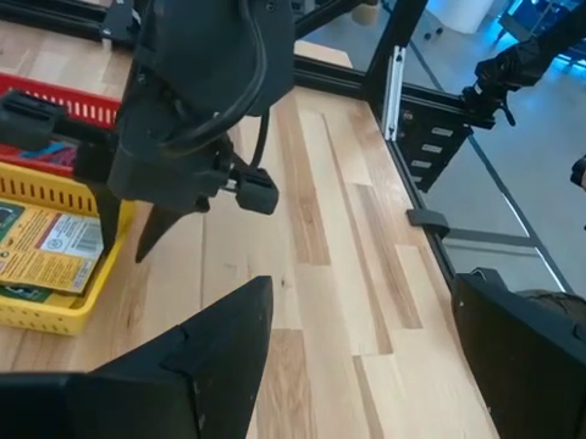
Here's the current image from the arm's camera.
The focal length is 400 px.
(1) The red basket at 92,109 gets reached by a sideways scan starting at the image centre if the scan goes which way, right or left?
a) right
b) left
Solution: b
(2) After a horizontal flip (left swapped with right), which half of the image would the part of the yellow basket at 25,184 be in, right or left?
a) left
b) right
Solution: b
